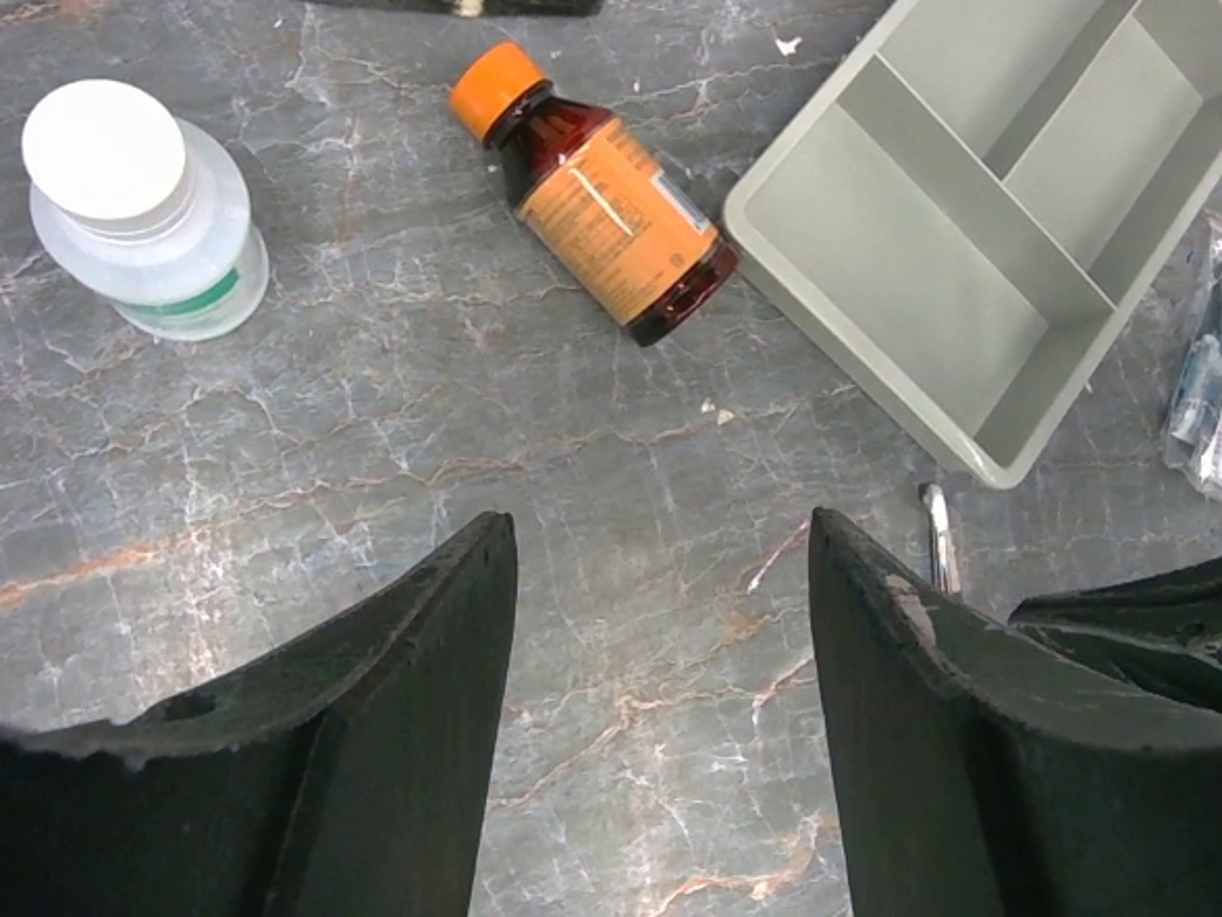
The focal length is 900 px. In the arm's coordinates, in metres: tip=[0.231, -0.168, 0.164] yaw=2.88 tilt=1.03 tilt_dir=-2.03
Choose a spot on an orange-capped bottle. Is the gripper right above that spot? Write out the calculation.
Orange-capped bottle: pixel (647, 252)
Going straight down, the gripper lands at: (516, 527)
Error right in the picture ≈ 0.031 m
Error up in the picture ≈ 0.082 m
Picture right, in the arm's axes = (cos(yaw), sin(yaw)) = (cos(2.88), sin(2.88)) = (-0.966, 0.259)
Picture up, in the arm's axes = (-sin(yaw), cos(yaw)) = (-0.259, -0.966)
Move = error right × picture right + error up × picture up = 0.031 × (-0.966, 0.259) + 0.082 × (-0.259, -0.966) = (-0.051, -0.071) m
Goal = tip + move = (0.231, -0.168) + (-0.051, -0.071) = (0.180, -0.239) m
Length of the move = √((-0.051)² + (-0.071)²) = 0.087 m
Lined up (within 0.02 m)? 0.087 ≥ 0.02, so no
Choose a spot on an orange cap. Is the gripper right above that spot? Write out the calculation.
Orange cap: pixel (506, 73)
Going straight down, the gripper lands at: (516, 527)
Error right in the picture ≈ -0.011 m
Error up in the picture ≈ 0.135 m
Picture right, in the arm's axes = (cos(yaw), sin(yaw)) = (cos(2.88), sin(2.88)) = (-0.966, 0.259)
Picture up, in the arm's axes = (-sin(yaw), cos(yaw)) = (-0.259, -0.966)
Move = error right × picture right + error up × picture up = -0.011 × (-0.966, 0.259) + 0.135 × (-0.259, -0.966) = (-0.024, -0.133) m
Goal = tip + move = (0.231, -0.168) + (-0.024, -0.133) = (0.207, -0.301) m
Length of the move = √((-0.024)² + (-0.133)²) = 0.135 m
Lined up (within 0.02 m)? 0.135 ≥ 0.02, so no
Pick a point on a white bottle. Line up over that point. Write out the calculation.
White bottle: pixel (146, 229)
Going straight down, the gripper lands at: (516, 527)
Error right in the picture ≈ -0.092 m
Error up in the picture ≈ 0.063 m
Picture right, in the arm's axes = (cos(yaw), sin(yaw)) = (cos(2.88), sin(2.88)) = (-0.966, 0.259)
Picture up, in the arm's axes = (-sin(yaw), cos(yaw)) = (-0.259, -0.966)
Move = error right × picture right + error up × picture up = -0.092 × (-0.966, 0.259) + 0.063 × (-0.259, -0.966) = (0.073, -0.085) m
Goal = tip + move = (0.231, -0.168) + (0.073, -0.085) = (0.304, -0.253) m
Length of the move = √(0.073² + (-0.085)²) = 0.112 m
Lined up before the move (within 0.02 m)? 0.112 ≥ 0.02, so no
